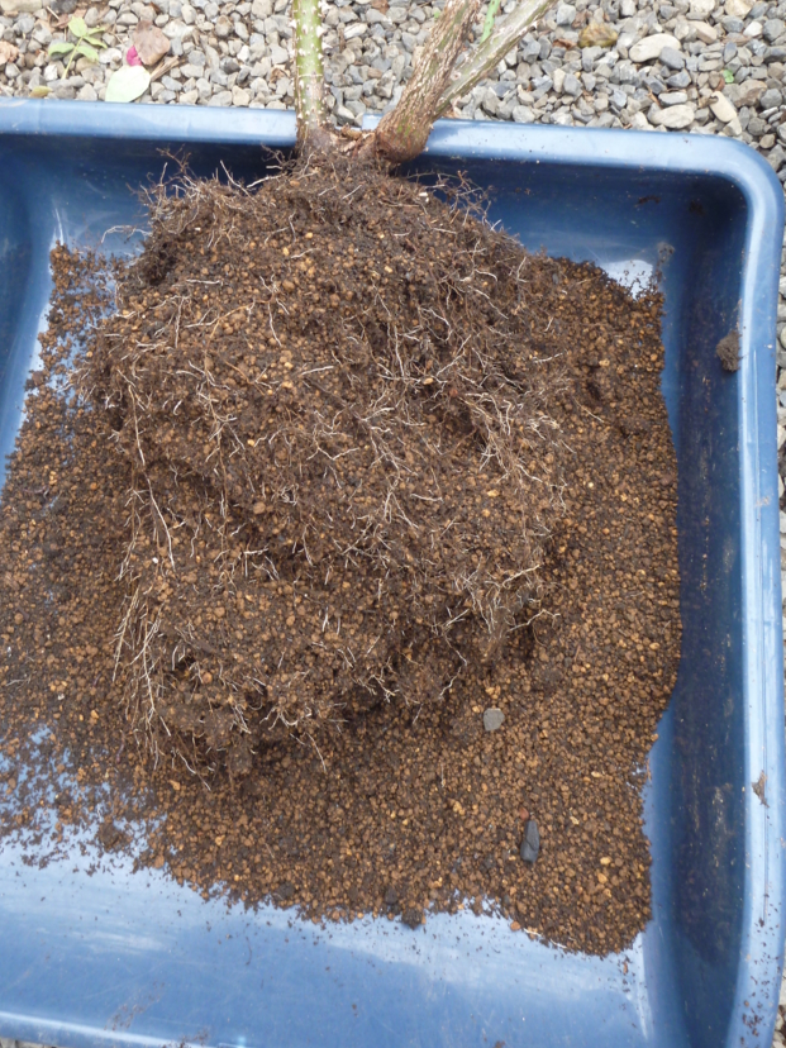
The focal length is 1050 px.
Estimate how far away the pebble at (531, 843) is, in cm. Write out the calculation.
Opposite edges: (533, 819), (527, 862)
Real size ~ 2.8 cm
Size in the image = sqrt((533 - 527)**2 + (862 - 819)**2) = 43 px
Distance = focal length * real size / size in the image = 1050 * 2.8 / 43 = 68.4 cm
